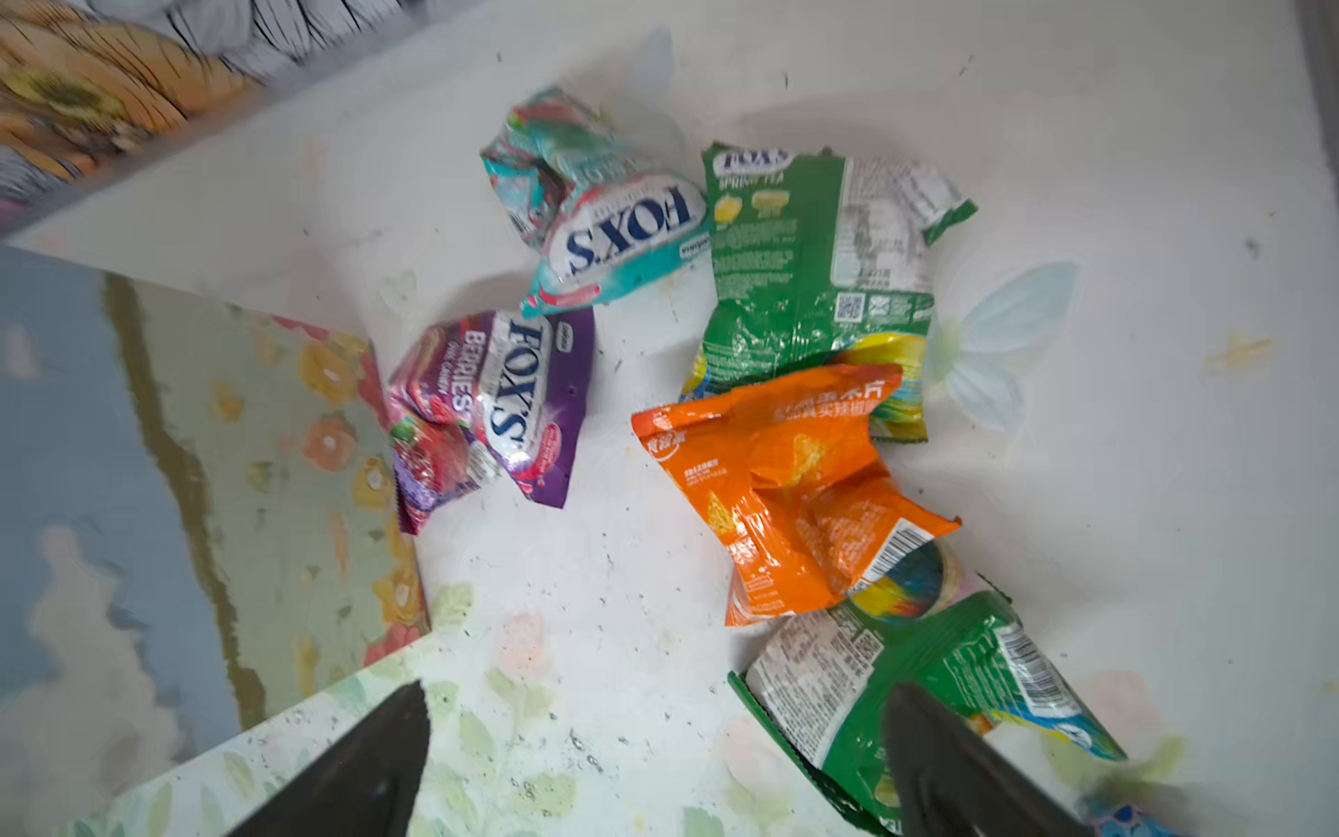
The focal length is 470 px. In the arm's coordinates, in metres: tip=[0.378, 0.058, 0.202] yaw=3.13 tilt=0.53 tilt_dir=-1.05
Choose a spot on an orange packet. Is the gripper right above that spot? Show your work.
Orange packet: pixel (769, 457)
Where the gripper would land: (727, 557)
Offset right in the picture: about 0.019 m
Offset up in the picture: about 0.043 m
Picture right, in the arm's axes = (cos(yaw), sin(yaw)) = (cos(3.13), sin(3.13)) = (-1.000, 0.012)
Picture up, in the arm's axes = (-sin(yaw), cos(yaw)) = (-0.012, -1.000)
Move = offset right * picture right + offset up * picture up = 0.019 * (-1.000, 0.012) + 0.043 * (-0.012, -1.000) = (-0.020, -0.043) m
Target = tip + move = (0.378, 0.058) + (-0.020, -0.043) = (0.358, 0.015) m
Distance to move = sqrt((-0.020)^2 + (-0.043)^2) = 0.047 m
Lined up (within 0.02 m)? 0.047 >= 0.02, so no
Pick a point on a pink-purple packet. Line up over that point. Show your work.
Pink-purple packet: pixel (485, 399)
Where the gripper would land: (727, 557)
Offset right in the picture: about -0.130 m
Offset up in the picture: about 0.070 m
Picture right, in the arm's axes = (cos(yaw), sin(yaw)) = (cos(3.13), sin(3.13)) = (-1.000, 0.012)
Picture up, in the arm's axes = (-sin(yaw), cos(yaw)) = (-0.012, -1.000)
Move = offset right * picture right + offset up * picture up = -0.130 * (-1.000, 0.012) + 0.070 * (-0.012, -1.000) = (0.129, -0.072) m
Target = tip + move = (0.378, 0.058) + (0.129, -0.072) = (0.507, -0.014) m
Distance to move = sqrt(0.129^2 + (-0.072)^2) = 0.148 m
Lined up before the move (within 0.02 m)? 0.148 >= 0.02, so no
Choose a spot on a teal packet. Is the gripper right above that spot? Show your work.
Teal packet: pixel (607, 210)
Where the gripper would land: (727, 557)
Offset right in the picture: about -0.059 m
Offset up in the picture: about 0.154 m
Picture right, in the arm's axes = (cos(yaw), sin(yaw)) = (cos(3.13), sin(3.13)) = (-1.000, 0.012)
Picture up, in the arm's axes = (-sin(yaw), cos(yaw)) = (-0.012, -1.000)
Move = offset right * picture right + offset up * picture up = -0.059 * (-1.000, 0.012) + 0.154 * (-0.012, -1.000) = (0.057, -0.155) m
Target = tip + move = (0.378, 0.058) + (0.057, -0.155) = (0.435, -0.097) m
Distance to move = sqrt(0.057^2 + (-0.155)^2) = 0.165 m
Lined up (within 0.02 m)? 0.165 >= 0.02, so no
